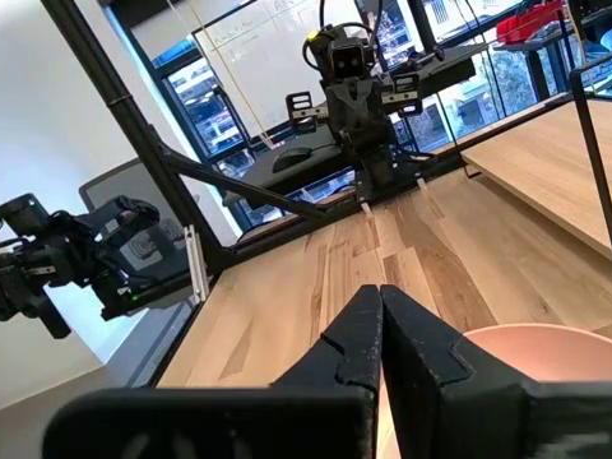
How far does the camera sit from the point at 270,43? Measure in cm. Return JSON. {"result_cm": 315.3}
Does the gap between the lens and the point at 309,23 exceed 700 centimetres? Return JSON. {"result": false}
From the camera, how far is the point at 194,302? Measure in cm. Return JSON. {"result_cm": 74.4}
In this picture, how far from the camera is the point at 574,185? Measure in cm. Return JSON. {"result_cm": 38.6}
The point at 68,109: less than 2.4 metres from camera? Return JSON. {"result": false}
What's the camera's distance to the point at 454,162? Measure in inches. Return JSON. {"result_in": 28.5}
